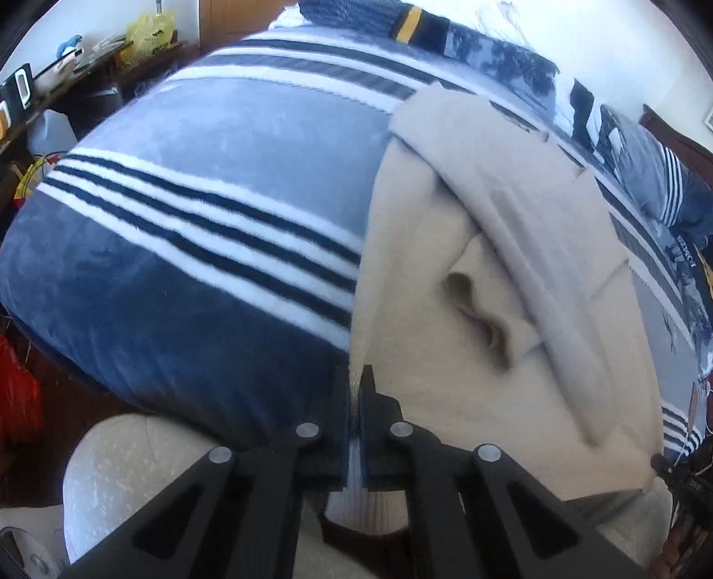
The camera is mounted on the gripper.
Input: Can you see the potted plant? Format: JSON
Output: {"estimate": false}
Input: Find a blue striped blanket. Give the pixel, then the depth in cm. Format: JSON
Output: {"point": [196, 221], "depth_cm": 18}
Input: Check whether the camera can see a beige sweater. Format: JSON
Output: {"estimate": true}
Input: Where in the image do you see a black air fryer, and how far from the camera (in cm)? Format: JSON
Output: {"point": null, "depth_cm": null}
